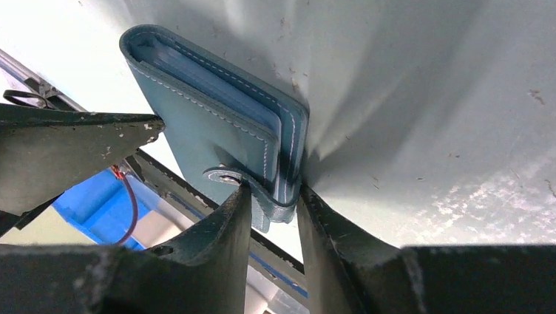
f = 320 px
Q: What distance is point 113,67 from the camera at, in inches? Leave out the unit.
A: 6.9
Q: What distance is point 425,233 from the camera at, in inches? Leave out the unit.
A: 4.4
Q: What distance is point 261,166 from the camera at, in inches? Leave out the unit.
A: 4.6
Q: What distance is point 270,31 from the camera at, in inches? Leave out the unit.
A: 3.2
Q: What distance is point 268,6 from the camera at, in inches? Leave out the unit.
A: 3.0
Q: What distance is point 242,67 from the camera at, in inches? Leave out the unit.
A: 3.9
